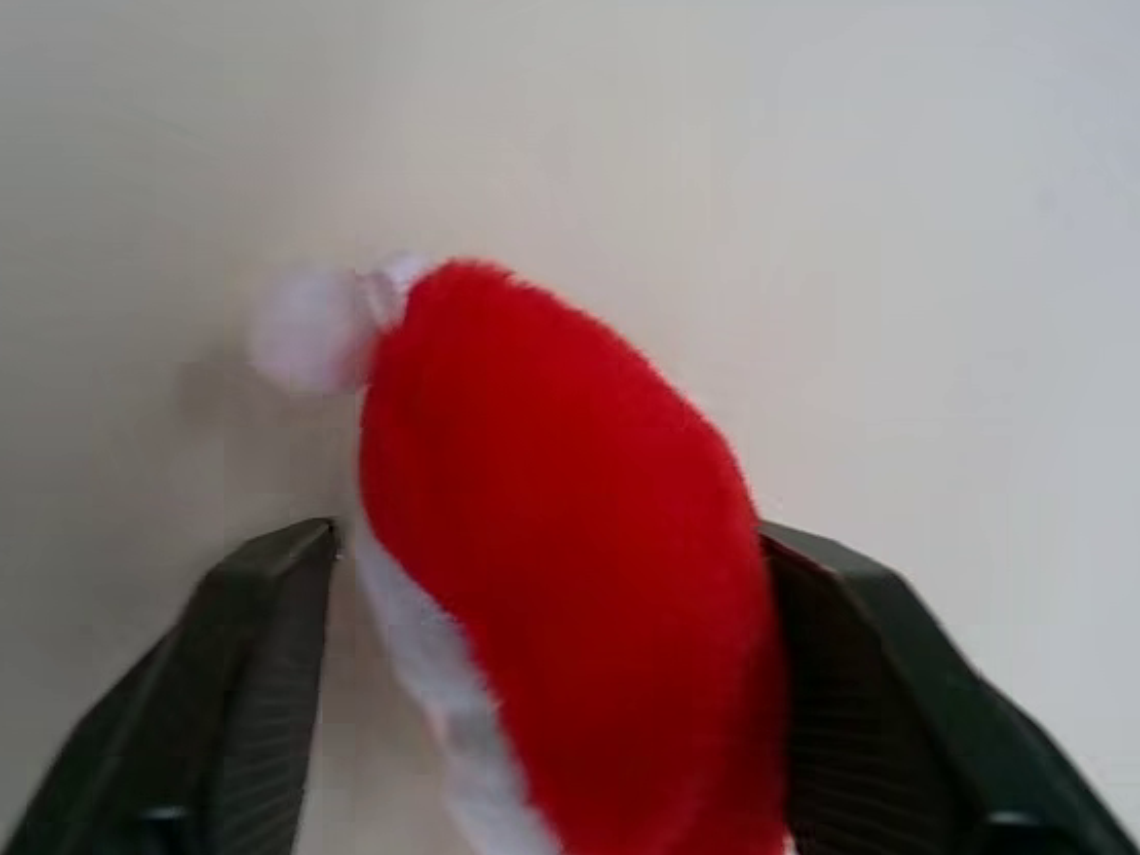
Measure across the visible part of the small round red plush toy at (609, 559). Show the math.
Actual size: about 3.9 cm
Endpoints: (390, 655), (748, 499)
Apparent size = sqrt((748 - 390)^2 + (655 - 499)^2) = 391 px
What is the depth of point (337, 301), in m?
0.089
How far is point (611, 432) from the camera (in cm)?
7.2
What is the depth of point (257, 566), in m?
0.077
